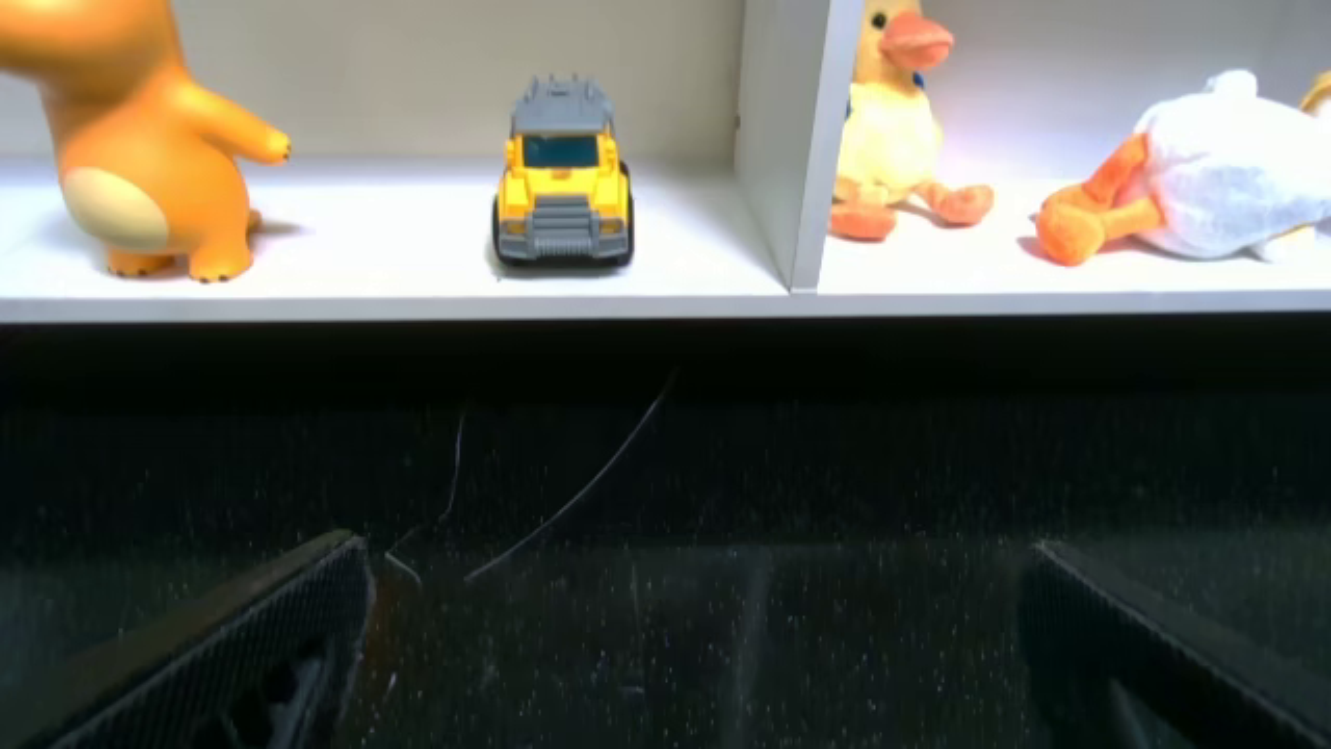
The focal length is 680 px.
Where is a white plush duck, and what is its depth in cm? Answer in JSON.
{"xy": [1217, 175], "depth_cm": 29.8}
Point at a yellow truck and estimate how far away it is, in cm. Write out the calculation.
Location: (564, 175)
Edges: (504, 171), (627, 171)
Apparent size = 627 - 504 = 123 px
Physical size ≈ 5.2 cm
Depth = focal length · physical size / apparent size = 680 · 5.2 / 123 = 28.7 cm
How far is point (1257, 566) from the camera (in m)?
0.295
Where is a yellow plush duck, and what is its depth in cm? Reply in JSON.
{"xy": [895, 125], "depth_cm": 33.6}
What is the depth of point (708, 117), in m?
0.434
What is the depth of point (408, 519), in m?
0.311
